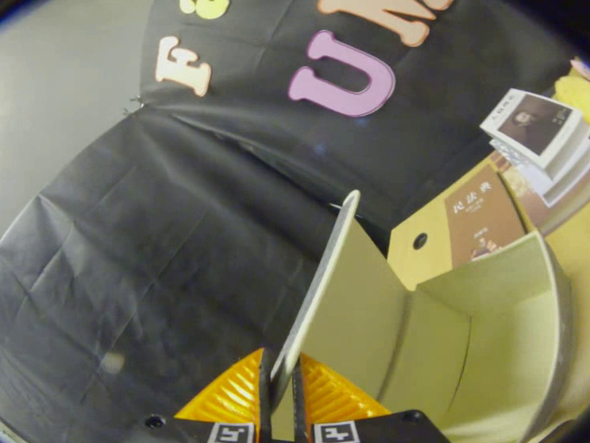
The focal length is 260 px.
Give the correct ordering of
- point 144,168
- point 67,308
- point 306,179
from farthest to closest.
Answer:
point 306,179
point 144,168
point 67,308

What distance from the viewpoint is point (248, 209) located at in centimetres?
94.0

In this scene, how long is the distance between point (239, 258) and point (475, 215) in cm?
68.5

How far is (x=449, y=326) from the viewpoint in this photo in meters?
0.285

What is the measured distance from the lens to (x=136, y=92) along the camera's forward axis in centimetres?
97.3

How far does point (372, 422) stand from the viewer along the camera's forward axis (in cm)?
5.8

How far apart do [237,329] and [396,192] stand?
2.628 feet

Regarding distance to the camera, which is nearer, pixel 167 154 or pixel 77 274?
pixel 77 274

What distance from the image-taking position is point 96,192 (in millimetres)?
741

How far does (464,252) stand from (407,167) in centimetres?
51.2

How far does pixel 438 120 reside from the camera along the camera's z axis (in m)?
0.684

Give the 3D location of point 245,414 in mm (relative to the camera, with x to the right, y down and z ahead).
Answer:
(-18, 82, 70)

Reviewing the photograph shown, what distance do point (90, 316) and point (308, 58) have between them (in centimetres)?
111.9

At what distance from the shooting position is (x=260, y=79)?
31.50 inches

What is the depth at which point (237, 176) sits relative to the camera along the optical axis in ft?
3.294

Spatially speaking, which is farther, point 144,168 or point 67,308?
point 144,168

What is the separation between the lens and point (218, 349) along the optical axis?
63.1 cm

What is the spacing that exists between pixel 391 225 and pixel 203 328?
871mm

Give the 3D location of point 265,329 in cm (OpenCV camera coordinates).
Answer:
(-8.7, 37.0, 71.5)

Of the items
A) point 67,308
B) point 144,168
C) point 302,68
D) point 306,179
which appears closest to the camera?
point 67,308

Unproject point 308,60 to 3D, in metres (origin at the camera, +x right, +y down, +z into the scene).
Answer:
(0.050, -0.600, 0.688)

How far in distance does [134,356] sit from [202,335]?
0.732 feet
